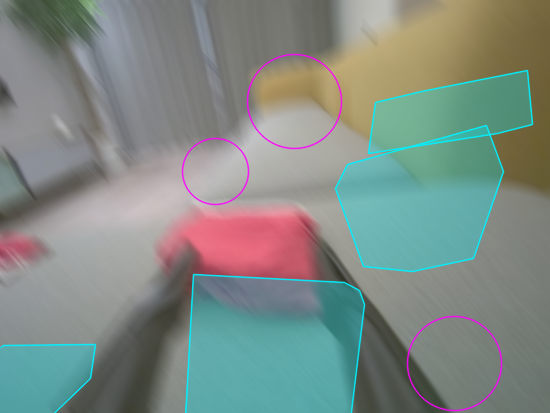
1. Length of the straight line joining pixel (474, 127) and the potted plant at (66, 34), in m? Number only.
3.69
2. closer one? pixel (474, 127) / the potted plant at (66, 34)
pixel (474, 127)
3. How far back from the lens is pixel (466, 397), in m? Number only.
0.17
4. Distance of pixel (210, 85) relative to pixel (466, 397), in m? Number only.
3.89
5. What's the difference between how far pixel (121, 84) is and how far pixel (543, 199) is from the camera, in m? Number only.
3.17
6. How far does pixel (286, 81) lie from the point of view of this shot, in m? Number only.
2.71
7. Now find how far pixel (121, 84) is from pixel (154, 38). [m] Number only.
0.72
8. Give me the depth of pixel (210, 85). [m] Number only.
3.59
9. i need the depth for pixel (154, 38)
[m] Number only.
3.40
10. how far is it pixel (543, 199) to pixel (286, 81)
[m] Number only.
2.57
